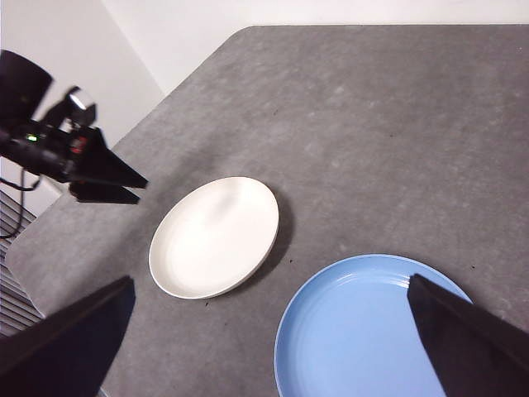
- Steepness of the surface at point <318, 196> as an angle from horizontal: 0 degrees
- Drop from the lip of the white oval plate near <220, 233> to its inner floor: 2.2 cm
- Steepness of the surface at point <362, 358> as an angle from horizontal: 3 degrees
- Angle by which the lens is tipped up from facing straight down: 45 degrees
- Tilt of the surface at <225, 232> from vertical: 87 degrees
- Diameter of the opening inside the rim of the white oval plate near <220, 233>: 19.4 cm
